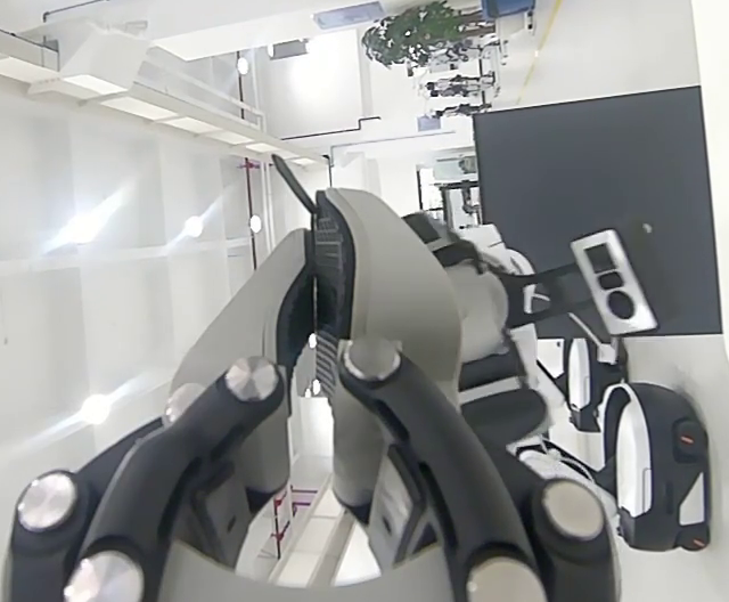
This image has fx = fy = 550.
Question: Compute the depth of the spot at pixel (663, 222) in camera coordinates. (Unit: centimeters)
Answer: 172.2

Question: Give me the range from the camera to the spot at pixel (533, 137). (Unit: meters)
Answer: 1.699

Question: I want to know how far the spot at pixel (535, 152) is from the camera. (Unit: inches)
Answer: 67.1

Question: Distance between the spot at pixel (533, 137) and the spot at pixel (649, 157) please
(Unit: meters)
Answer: 0.341

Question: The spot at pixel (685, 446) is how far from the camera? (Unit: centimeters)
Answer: 216.7

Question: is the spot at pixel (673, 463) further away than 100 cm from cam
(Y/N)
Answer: Y

